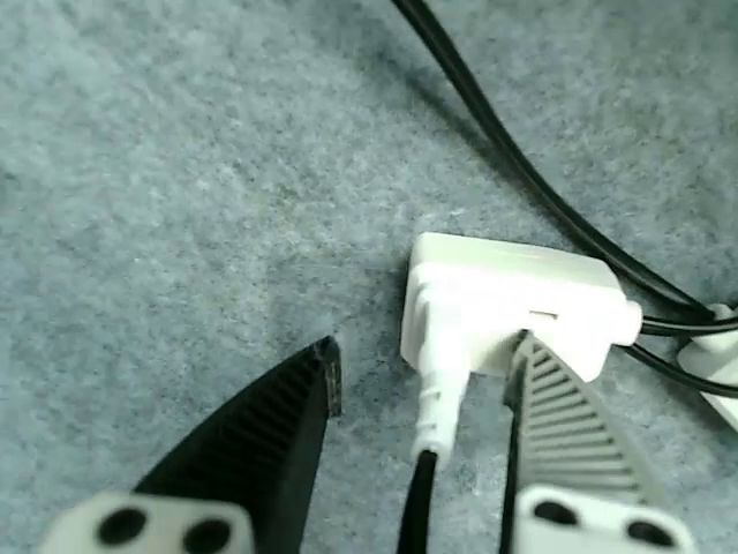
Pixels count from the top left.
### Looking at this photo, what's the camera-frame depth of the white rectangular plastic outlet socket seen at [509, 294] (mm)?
121

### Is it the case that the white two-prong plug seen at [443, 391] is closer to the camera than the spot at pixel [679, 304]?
yes

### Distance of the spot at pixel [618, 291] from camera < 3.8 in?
no

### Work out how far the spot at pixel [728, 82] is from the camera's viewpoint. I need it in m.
0.107

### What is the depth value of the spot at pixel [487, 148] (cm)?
11.7

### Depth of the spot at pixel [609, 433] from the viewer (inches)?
3.5

